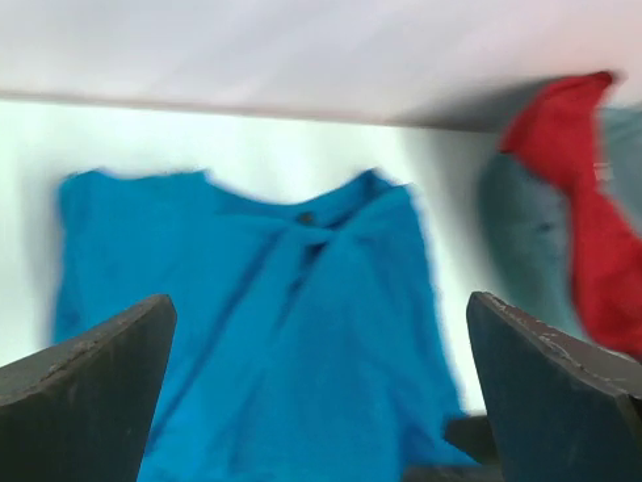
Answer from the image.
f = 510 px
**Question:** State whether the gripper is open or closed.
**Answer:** The gripper is open, with its two fingers wide apart.

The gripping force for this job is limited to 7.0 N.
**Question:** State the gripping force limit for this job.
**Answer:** 7.0 N

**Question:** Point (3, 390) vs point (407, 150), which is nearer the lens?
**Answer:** Point (3, 390) is in front.

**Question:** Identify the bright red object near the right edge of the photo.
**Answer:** It appears to be a piece of red fabric.

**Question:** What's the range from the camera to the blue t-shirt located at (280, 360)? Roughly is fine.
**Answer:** Close to 34 centimetres.

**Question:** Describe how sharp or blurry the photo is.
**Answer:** Rather blurry

